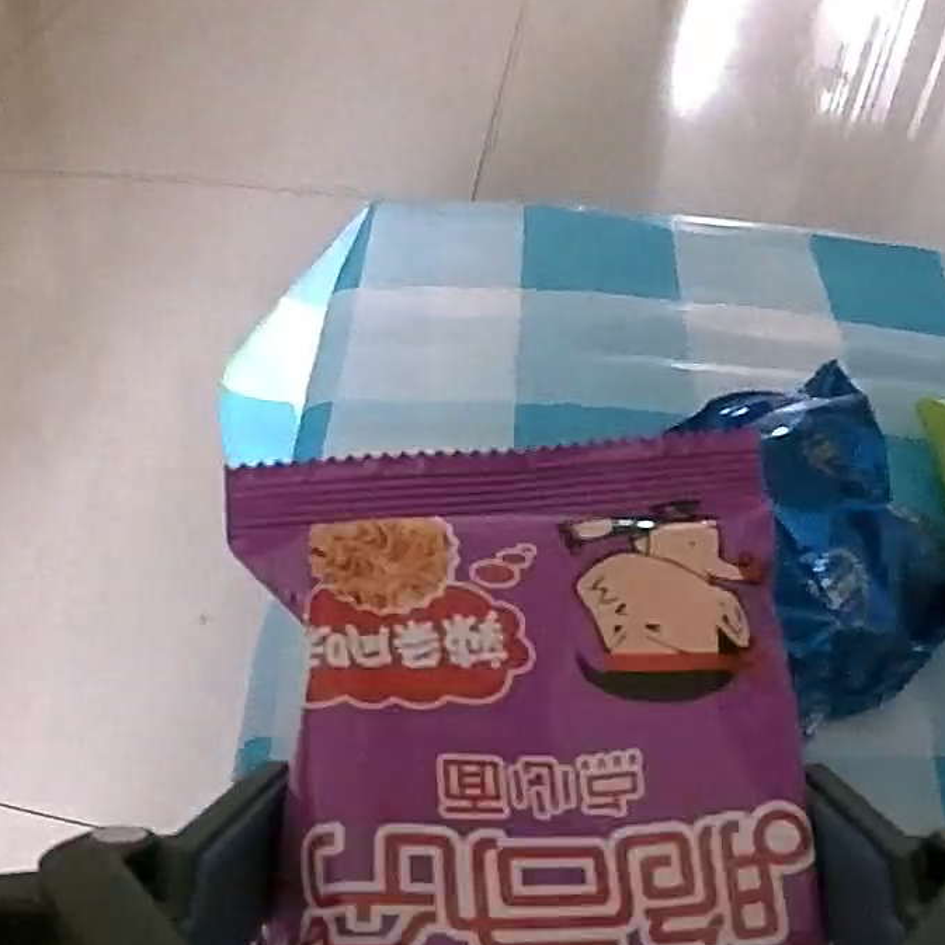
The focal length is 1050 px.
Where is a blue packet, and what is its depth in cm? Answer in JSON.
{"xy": [867, 576], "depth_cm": 23.5}
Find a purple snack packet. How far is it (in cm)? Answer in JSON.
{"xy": [546, 823], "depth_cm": 12.7}
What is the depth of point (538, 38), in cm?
114.5
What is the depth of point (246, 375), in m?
0.465
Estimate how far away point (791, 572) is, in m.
0.236
